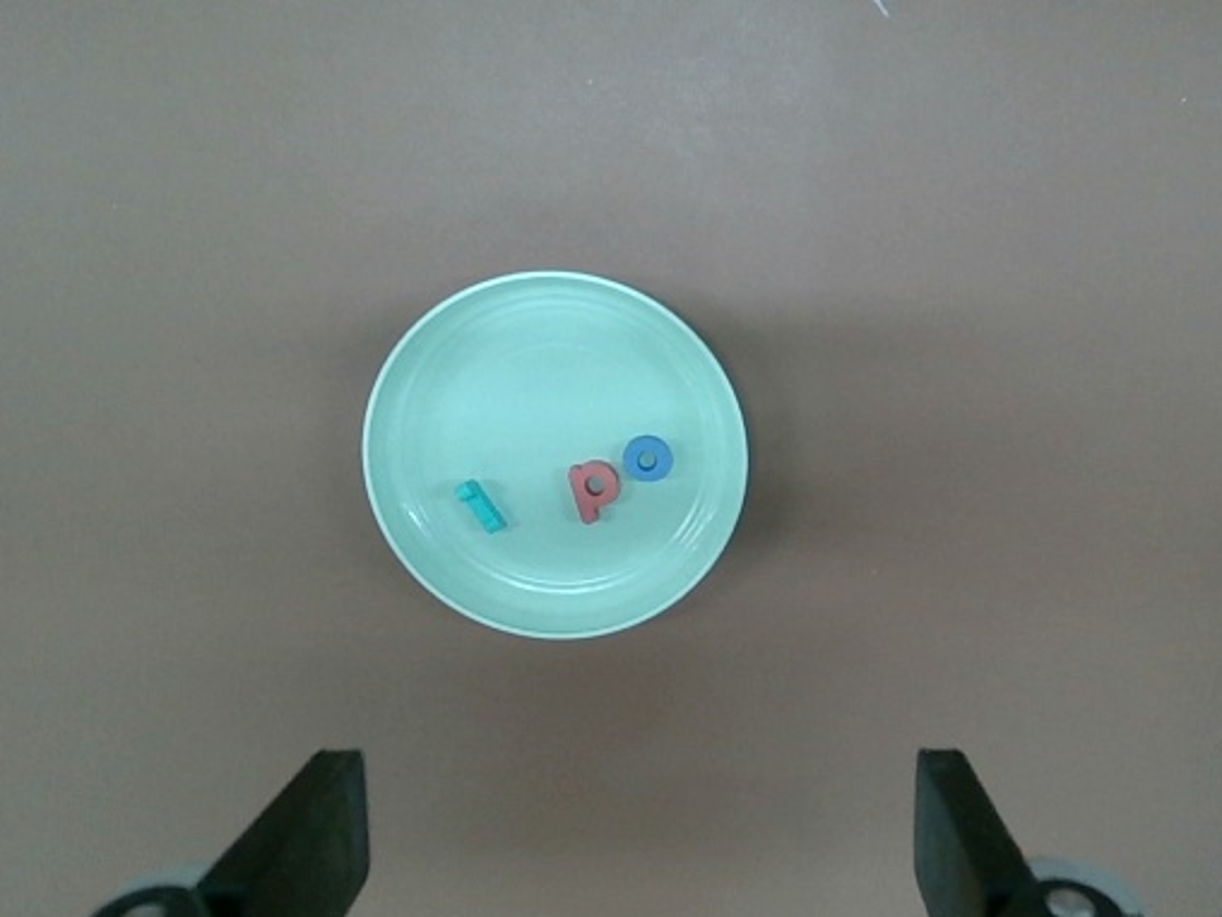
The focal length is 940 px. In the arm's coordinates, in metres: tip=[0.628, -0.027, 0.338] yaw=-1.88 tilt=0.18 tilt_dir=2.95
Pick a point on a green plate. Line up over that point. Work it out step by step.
Green plate: pixel (528, 376)
Going straight down, the gripper lands at: (668, 367)
Offset right in the image: about -0.074 m
Offset up in the image: about -0.004 m
Image right, in the arm's axes = (cos(yaw), sin(yaw)) = (cos(-1.88), sin(-1.88)) = (-0.304, -0.953)
Image up, in the arm's axes = (-sin(yaw), cos(yaw)) = (0.953, -0.304)
Move = offset right * image right + offset up * image up = -0.074 * (-0.304, -0.953) + (-0.004) * (0.953, -0.304) = (0.019, 0.072) m
Target = tip + move = (0.628, -0.027) + (0.019, 0.072) = (0.647, 0.045) m
Length of the move = sqrt(0.019^2 + 0.072^2) = 0.074 m
Lined up already (within 0.02 m)? 0.074 >= 0.02, so no
